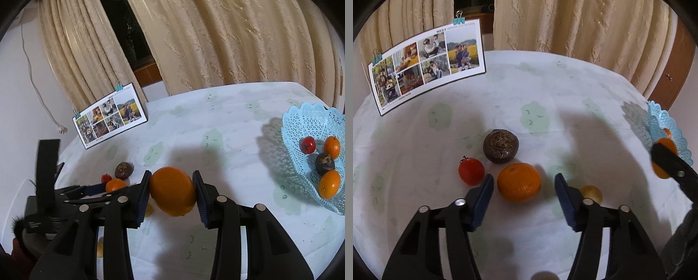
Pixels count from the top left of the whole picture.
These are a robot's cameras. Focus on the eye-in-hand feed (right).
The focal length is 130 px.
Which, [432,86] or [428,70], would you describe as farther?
[432,86]

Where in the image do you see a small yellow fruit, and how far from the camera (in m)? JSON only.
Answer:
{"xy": [591, 193], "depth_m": 0.110}

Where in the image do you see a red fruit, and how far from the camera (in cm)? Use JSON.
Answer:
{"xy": [471, 174], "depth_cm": 11.5}

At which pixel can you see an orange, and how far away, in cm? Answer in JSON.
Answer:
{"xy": [519, 182], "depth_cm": 10.3}

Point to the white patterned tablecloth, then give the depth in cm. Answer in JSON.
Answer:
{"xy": [547, 90], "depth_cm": 24.3}

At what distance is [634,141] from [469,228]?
0.281 meters

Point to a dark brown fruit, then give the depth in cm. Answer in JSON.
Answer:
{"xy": [500, 149], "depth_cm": 13.5}

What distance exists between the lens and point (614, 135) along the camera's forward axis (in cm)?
19.0

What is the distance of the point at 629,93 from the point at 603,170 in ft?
1.209

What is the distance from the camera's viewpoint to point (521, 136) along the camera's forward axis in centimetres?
17.1

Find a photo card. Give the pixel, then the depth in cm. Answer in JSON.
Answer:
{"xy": [426, 65], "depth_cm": 18.9}

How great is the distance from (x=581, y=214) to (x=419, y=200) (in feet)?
0.517

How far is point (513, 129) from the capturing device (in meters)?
0.176

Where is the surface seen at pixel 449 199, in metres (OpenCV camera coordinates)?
(-0.077, 0.059, 0.113)

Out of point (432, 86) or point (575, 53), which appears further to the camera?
point (575, 53)

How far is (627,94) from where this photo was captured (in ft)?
1.032

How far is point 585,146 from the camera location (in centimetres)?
17.1

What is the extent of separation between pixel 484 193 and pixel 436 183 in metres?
0.077

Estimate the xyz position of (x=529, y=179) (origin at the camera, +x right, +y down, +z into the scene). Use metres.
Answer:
(0.004, 0.030, 0.106)

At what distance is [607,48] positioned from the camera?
1.724 feet

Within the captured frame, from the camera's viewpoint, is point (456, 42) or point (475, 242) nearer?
point (475, 242)

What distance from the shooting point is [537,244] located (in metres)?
0.097

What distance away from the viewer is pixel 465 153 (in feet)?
0.484
